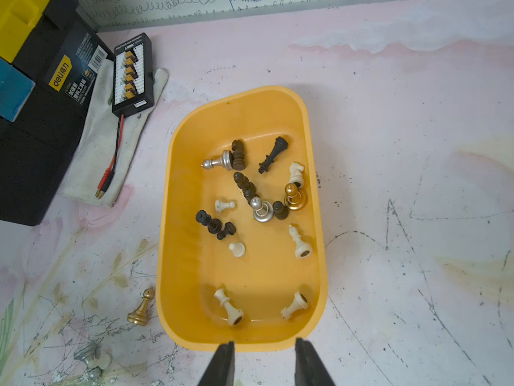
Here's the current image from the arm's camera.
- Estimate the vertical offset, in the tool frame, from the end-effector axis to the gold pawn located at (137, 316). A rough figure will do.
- down by 14 centimeters
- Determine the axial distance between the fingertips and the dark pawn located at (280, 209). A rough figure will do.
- 18 centimeters
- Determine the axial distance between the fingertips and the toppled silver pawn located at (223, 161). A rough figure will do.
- 24 centimeters
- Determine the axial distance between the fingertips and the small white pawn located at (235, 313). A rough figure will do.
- 13 centimeters
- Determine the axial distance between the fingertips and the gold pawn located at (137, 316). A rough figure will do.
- 15 centimeters
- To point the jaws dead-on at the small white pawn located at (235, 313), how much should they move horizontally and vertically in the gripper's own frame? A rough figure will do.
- left by 3 centimeters; down by 12 centimeters
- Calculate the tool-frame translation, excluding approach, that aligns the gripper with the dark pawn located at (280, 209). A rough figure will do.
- right by 2 centimeters; down by 3 centimeters
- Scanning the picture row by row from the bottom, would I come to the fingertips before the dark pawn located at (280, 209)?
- yes
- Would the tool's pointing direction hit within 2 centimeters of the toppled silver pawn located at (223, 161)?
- no
